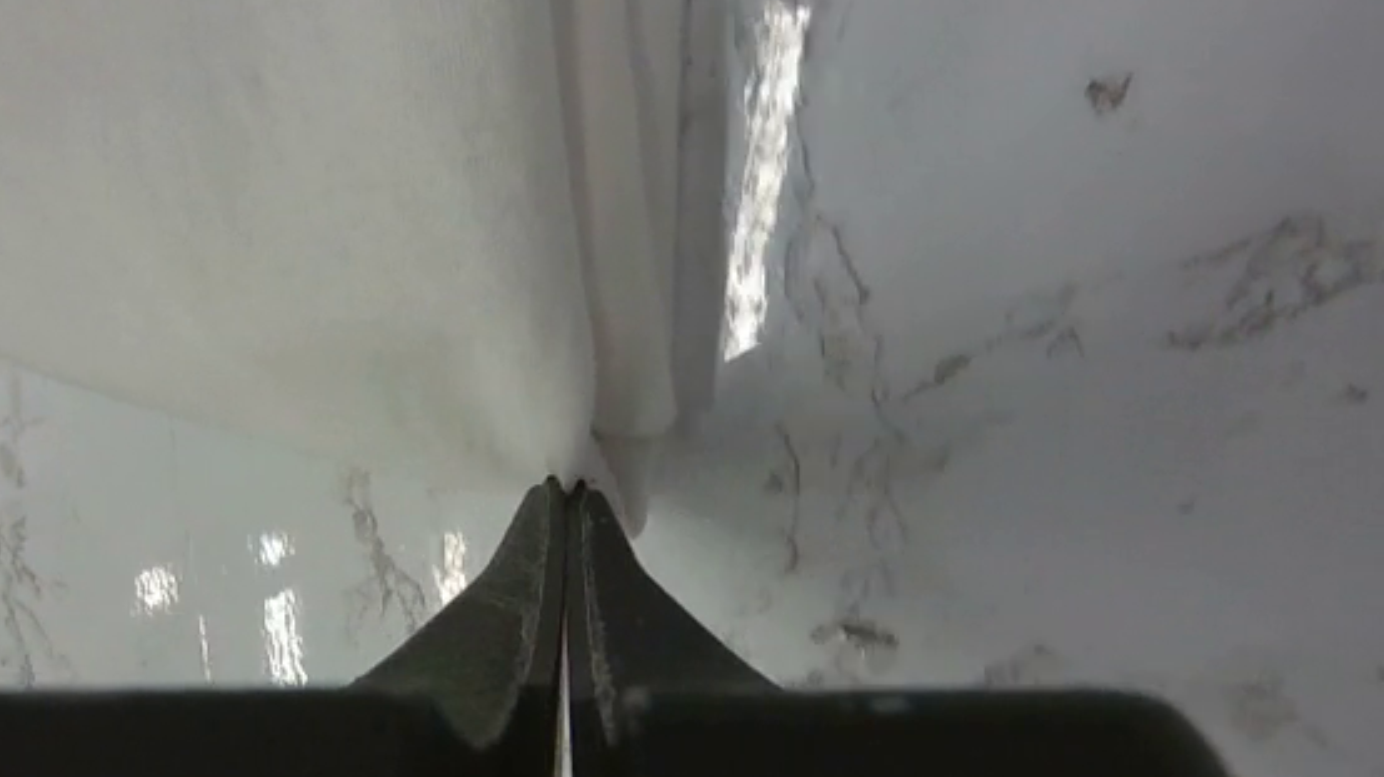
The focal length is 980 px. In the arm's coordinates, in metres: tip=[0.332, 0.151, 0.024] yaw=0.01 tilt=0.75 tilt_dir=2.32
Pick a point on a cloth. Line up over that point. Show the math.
Cloth: pixel (226, 101)
Where the gripper would land: (613, 479)
Gap right in the picture: about -0.062 m
Gap up in the picture: about 0.060 m
Picture right, in the arm's axes = (cos(yaw), sin(yaw)) = (cos(0.01), sin(0.01)) = (1.000, 0.010)
Picture up, in the arm's axes = (-sin(yaw), cos(yaw)) = (-0.010, 1.000)
Move = gap right * picture right + gap up * picture up = -0.062 * (1.000, 0.010) + 0.060 * (-0.010, 1.000) = (-0.063, 0.059) m
New position = tip + move = (0.332, 0.151) + (-0.063, 0.059) = (0.269, 0.210) m
Length of the move = sqrt((-0.063)^2 + 0.059^2) = 0.086 m
Lined up before the move (within 0.02 m)? 0.086 >= 0.02, so no
